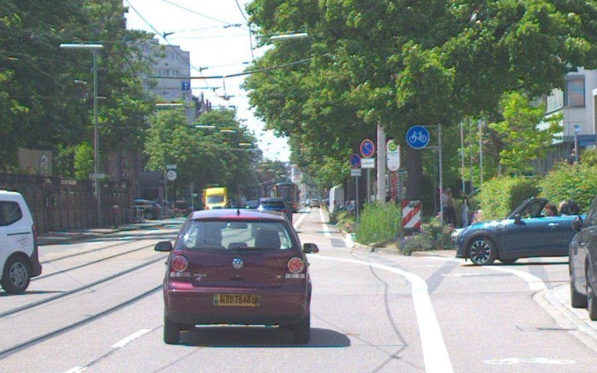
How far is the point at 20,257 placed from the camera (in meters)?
39.3

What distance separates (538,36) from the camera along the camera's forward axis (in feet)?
195

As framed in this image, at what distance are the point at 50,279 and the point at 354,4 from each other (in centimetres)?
2346

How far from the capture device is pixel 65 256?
132 ft

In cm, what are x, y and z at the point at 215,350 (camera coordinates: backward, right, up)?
(-2370, -86, -169)

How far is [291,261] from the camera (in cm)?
2409

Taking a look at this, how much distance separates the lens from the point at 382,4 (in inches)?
2394

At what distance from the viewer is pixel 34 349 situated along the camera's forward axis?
2405 centimetres

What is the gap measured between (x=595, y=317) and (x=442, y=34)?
4082 centimetres

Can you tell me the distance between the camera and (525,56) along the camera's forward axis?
60401 millimetres

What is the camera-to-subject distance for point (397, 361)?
72.5 ft

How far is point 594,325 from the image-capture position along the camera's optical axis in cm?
2855

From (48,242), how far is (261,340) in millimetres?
15326

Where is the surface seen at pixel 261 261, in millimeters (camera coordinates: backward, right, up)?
(-24008, -383, -781)

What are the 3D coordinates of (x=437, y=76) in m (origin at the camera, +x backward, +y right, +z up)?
(-58.86, 3.59, 2.83)
